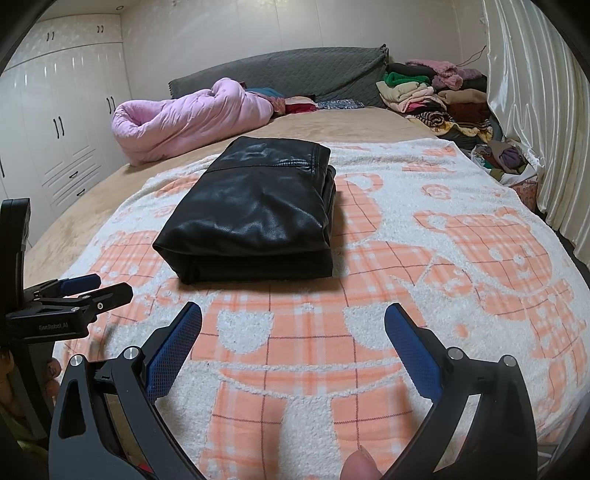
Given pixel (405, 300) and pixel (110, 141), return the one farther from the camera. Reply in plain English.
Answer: Pixel (110, 141).
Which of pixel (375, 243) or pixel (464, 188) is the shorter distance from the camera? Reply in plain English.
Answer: Pixel (375, 243) is in front.
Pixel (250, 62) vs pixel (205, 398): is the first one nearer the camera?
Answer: No
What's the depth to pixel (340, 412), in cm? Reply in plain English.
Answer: Its depth is about 13 cm.
